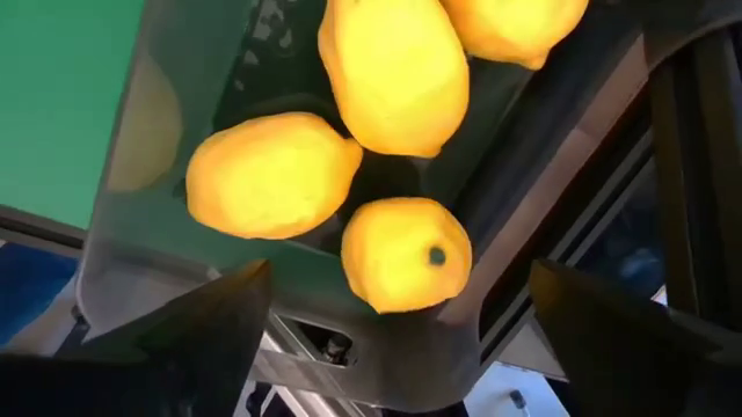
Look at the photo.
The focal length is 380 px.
<question>How far must the end effector move forward until its tips are level with the dark grey basket at (x=140, y=209)? Answer in cm. Leave out the unit.</question>
<answer>7.1</answer>
<question>how far is the dark grey basket at (x=140, y=209) off the gripper centerline, left or right? Answer in cm. Leave out the unit. Use signs: + is right.</question>
<answer>-12.0</answer>
